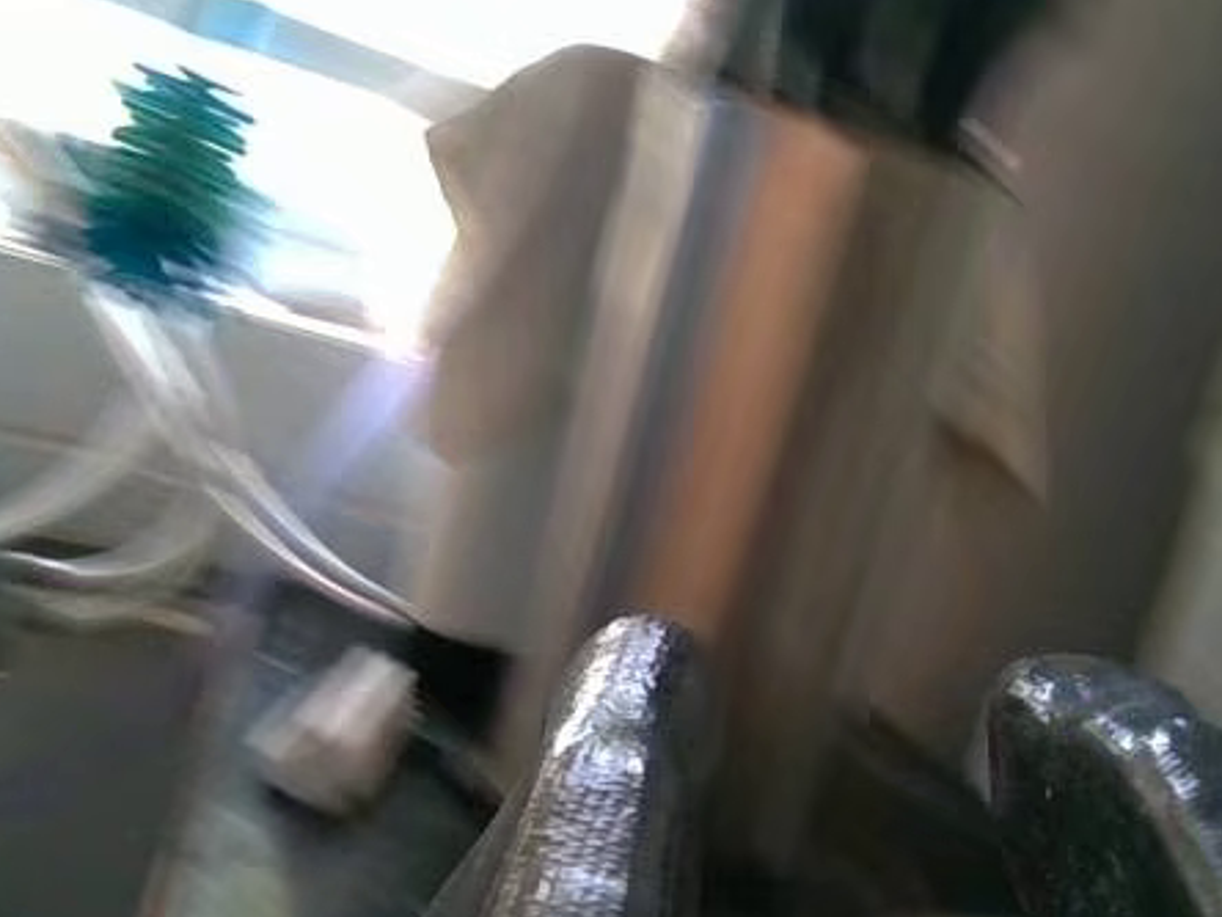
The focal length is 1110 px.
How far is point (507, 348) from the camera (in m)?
0.408
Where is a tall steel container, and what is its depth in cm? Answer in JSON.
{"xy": [738, 397], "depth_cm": 33.1}
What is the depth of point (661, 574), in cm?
34.0
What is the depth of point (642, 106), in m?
0.381
